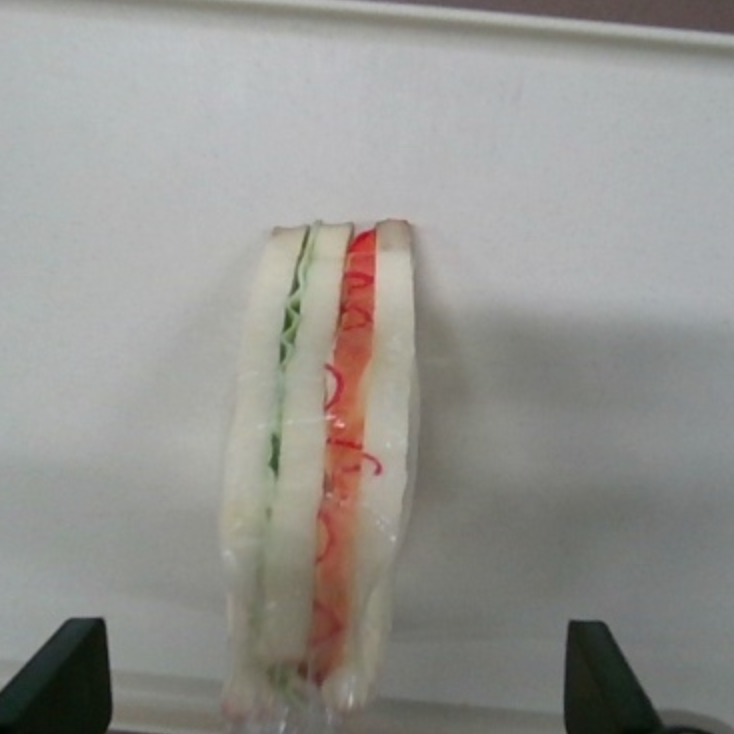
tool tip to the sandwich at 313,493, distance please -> Around 0.039 m, I'd say.
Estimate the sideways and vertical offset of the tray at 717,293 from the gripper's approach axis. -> To center the tray at 717,293 on the tool axis, the gripper moves 0.118 m to the right and 0.065 m up.
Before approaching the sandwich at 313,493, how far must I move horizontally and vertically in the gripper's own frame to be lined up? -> Go 0.009 m to the left and 0.020 m up.
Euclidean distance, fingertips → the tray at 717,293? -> My estimate: 0.171 m.
